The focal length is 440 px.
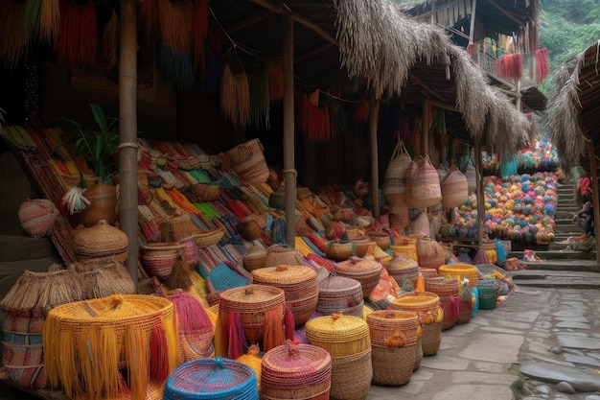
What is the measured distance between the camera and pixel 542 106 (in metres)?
18.2

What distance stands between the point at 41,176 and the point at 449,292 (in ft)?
12.3

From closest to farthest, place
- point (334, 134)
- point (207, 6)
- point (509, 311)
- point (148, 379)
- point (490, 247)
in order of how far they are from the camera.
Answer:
point (148, 379) → point (207, 6) → point (509, 311) → point (334, 134) → point (490, 247)

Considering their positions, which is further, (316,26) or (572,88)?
(572,88)

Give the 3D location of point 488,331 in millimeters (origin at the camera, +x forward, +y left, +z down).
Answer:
(4316, -1841, 1283)

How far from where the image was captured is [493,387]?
9.25 feet

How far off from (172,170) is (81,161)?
3.24 feet

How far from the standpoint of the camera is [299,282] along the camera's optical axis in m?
2.93

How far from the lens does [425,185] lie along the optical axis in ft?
20.4

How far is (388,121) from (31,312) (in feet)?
22.3

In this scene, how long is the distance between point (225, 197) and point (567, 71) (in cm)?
695

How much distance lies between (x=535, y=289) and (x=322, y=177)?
157 inches

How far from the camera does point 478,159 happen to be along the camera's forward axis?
888 cm

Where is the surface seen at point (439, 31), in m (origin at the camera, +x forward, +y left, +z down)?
(5.83, -1.84, -2.23)

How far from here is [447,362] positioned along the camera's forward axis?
3387mm

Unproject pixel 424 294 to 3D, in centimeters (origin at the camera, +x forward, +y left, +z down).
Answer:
(375, -106, 81)

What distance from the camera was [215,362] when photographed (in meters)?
2.05

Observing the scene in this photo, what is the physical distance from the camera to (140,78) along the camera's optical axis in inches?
194

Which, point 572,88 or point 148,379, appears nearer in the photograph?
point 148,379

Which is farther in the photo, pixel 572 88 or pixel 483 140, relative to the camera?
pixel 483 140

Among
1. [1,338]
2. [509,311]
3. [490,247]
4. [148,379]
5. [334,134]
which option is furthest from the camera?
[490,247]

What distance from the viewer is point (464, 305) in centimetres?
450

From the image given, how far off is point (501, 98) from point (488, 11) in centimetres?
1002
